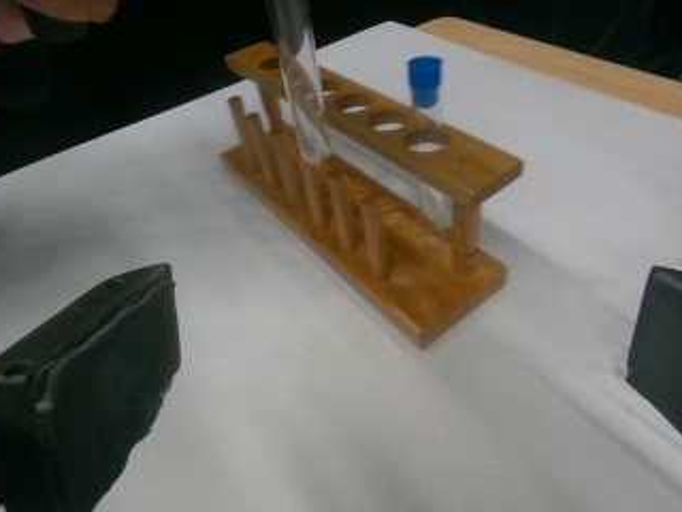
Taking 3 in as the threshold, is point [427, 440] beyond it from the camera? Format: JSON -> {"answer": true}
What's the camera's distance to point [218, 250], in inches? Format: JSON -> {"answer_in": 12.8}
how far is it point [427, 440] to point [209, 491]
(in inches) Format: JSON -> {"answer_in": 4.0}
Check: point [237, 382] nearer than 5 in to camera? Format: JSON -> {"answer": false}
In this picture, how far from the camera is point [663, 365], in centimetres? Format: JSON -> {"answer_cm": 7.6}
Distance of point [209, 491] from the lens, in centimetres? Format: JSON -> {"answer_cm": 21.0}
